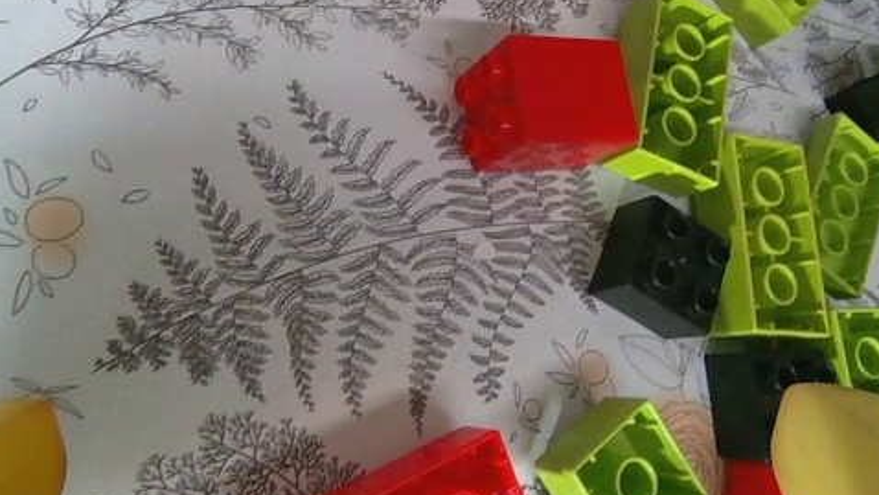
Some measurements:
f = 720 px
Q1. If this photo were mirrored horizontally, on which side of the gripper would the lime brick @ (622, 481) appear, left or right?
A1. left

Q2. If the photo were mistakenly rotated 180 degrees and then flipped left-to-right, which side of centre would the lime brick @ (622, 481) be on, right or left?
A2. right

